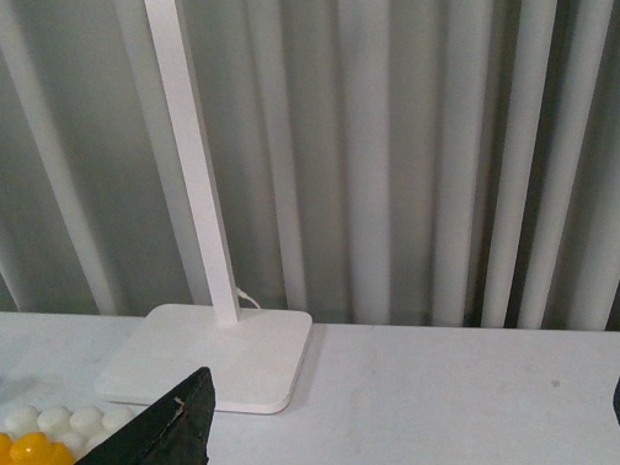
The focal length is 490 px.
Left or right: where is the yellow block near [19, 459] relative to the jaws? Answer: left
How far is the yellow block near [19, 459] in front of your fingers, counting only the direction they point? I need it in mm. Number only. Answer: 179
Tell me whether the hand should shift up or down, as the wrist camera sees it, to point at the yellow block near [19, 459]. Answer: down
